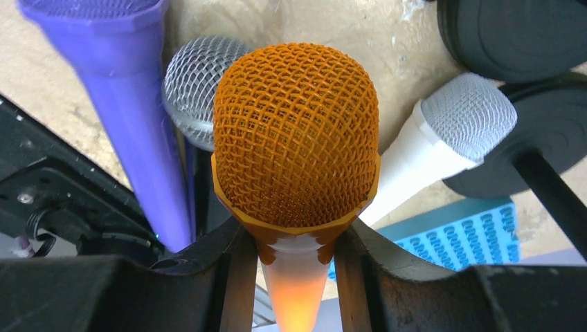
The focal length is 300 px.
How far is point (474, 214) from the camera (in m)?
0.260
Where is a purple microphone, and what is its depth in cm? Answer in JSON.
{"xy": [104, 32], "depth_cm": 10.4}
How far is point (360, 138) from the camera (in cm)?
8.4
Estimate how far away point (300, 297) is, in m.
0.140
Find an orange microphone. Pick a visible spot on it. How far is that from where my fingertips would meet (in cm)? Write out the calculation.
Where the fingertips would meet: pixel (295, 223), depth ≈ 14.8 cm
Orange microphone: pixel (296, 157), depth ≈ 7.9 cm
Forward = object depth - fingertip depth = 7.9 - 14.8 = -6.9 cm
Right of the fingertips ≈ 0.1 cm
Down from the fingertips ≈ -2.9 cm
Distance = √(forward² + right² + down²) = √((-6.9)² + 0.1² + (-2.9)²) = 7.5 cm
